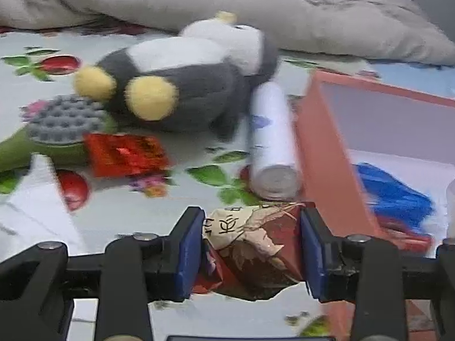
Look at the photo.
If the image were flipped so that up becomes down, which side of the green brush at 55,133 would the plush penguin at 194,81 be on, right or left?
A: right
B: left
A

If a robot asked for the leftmost of the green brush at 55,133 and the plush penguin at 194,81 picked the green brush at 55,133, did it make a mistake?
A: yes
B: no
B

